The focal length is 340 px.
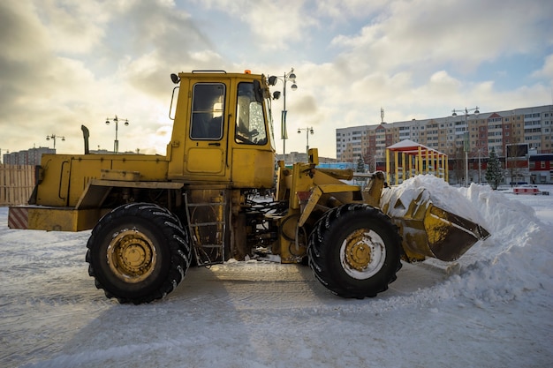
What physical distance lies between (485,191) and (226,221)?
622 centimetres

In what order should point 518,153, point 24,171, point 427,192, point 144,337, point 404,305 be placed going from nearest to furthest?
point 144,337
point 404,305
point 427,192
point 24,171
point 518,153

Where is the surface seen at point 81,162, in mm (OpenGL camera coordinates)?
(-3116, 339, -5430)

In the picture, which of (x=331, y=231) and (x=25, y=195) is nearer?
(x=331, y=231)

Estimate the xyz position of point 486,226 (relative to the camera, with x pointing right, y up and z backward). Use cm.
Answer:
(309, -63, -500)

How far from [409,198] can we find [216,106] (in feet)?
11.0

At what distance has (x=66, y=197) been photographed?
538 cm

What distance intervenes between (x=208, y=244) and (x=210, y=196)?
72 centimetres

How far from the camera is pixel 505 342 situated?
3361 millimetres

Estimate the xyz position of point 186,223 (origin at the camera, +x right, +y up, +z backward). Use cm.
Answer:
(-142, -63, -536)

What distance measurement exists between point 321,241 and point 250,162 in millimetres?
1619

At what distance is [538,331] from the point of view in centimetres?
358

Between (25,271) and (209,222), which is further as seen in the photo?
(25,271)

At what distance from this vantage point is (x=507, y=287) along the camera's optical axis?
14.9 feet

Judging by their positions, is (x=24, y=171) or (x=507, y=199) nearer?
(x=507, y=199)

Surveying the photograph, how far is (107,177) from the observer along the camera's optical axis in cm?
487

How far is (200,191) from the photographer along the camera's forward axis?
510cm

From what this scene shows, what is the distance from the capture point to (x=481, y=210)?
7.75 metres

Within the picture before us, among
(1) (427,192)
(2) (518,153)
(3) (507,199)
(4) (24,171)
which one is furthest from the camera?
(2) (518,153)

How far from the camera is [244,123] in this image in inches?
210

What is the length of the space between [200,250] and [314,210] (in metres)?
1.82

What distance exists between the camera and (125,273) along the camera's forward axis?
4.62m

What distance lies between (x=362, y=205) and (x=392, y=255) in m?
0.79
